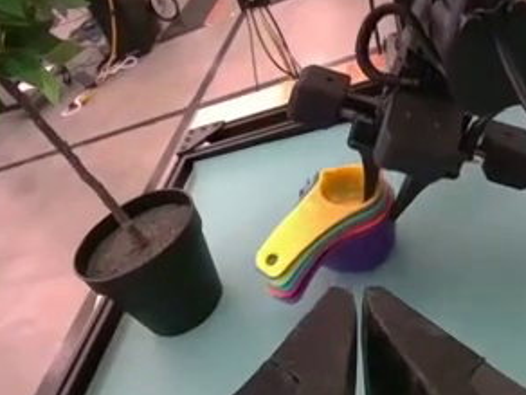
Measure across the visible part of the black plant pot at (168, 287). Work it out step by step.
Physical size ~ 9.4 cm
Opposite edges: (107, 296), (204, 240)
Size in pixels = sqrt((204 - 107)**2 + (296 - 240)**2) = 112 px
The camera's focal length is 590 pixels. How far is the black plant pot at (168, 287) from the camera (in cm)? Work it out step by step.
Depth = focal length * physical size / size in pixels = 590 * 9.4 / 112 = 49.5 cm
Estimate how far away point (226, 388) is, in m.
0.469
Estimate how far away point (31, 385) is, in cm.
200.4
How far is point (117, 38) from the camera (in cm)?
460.0
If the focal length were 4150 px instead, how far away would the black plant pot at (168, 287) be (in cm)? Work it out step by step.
Depth = focal length * physical size / size in pixels = 4150 * 9.4 / 112 = 348.3 cm
